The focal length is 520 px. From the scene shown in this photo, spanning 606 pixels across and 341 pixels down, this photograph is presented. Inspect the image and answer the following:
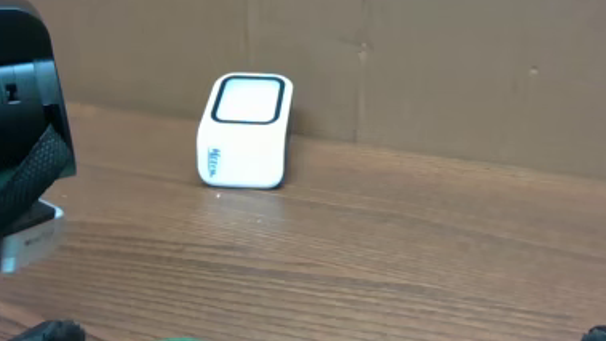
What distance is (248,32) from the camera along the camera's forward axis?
2.125 ft

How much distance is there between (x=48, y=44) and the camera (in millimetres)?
178

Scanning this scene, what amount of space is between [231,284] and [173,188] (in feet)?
0.570

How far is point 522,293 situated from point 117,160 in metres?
0.448

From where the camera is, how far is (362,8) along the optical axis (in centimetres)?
58.4

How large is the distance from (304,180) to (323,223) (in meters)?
0.092

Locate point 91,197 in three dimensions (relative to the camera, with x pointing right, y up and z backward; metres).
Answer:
(-0.209, -0.027, -0.527)

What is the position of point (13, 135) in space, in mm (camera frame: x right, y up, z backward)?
(-95, 12, -176)

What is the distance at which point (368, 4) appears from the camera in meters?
0.579

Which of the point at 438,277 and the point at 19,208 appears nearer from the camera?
the point at 19,208

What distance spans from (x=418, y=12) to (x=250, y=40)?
8.37 inches

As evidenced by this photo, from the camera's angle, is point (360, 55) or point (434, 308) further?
point (360, 55)

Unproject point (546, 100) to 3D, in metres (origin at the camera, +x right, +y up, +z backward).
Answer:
(0.267, 0.077, -0.552)

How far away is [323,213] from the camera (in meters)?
0.503

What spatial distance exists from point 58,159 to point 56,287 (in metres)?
0.254

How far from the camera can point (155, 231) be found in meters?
0.472

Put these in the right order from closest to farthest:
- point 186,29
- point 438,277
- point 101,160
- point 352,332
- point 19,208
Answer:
point 19,208, point 352,332, point 438,277, point 101,160, point 186,29

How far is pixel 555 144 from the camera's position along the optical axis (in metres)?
0.568

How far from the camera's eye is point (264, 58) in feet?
2.146

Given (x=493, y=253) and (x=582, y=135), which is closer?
(x=493, y=253)

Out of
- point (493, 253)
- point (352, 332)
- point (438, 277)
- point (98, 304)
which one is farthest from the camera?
point (493, 253)

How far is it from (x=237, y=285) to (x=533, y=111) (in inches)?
14.87

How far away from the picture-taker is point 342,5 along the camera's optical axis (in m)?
0.591
